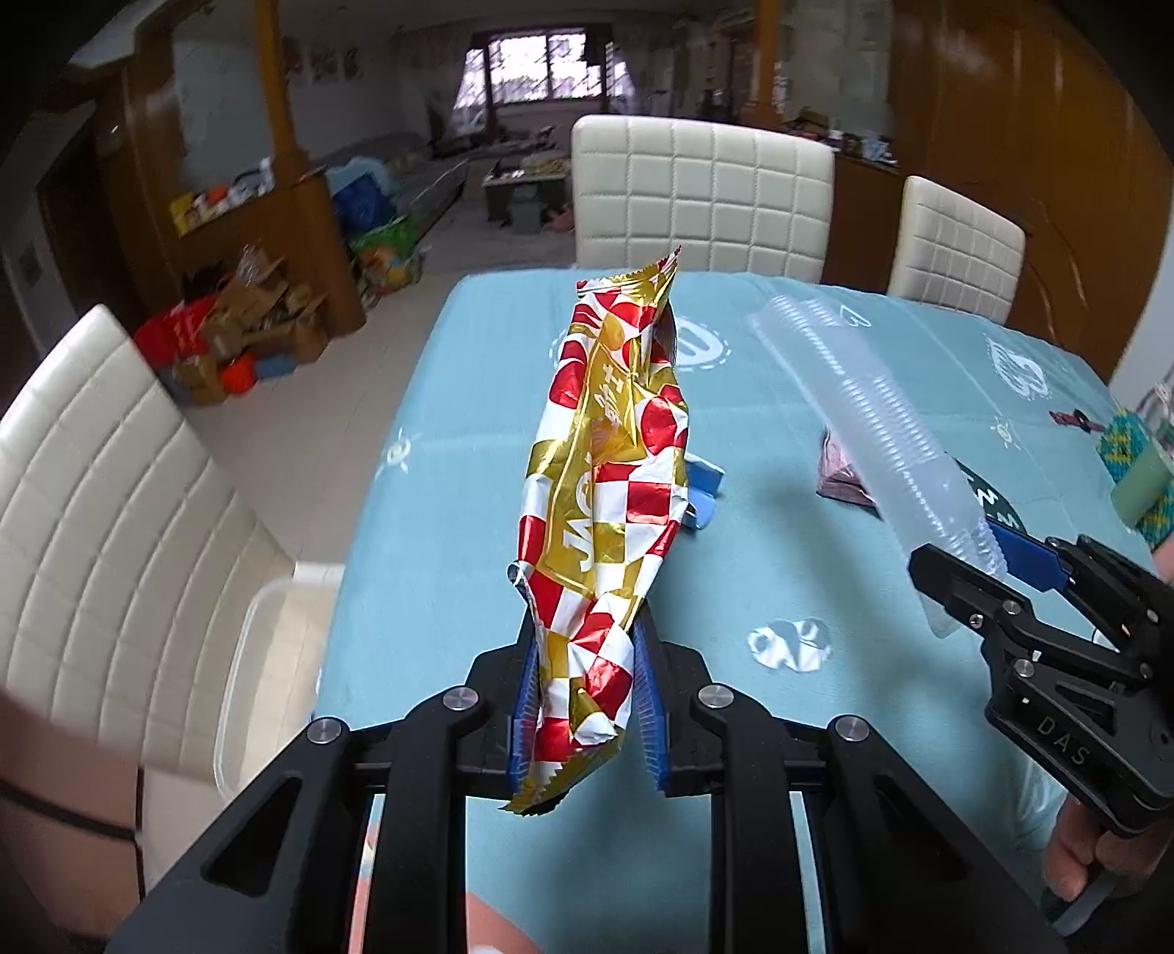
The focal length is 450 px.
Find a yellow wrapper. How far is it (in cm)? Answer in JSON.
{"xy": [605, 498], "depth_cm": 12.9}
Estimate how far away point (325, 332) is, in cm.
185.6
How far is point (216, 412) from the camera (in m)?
1.637
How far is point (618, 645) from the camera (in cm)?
10.5
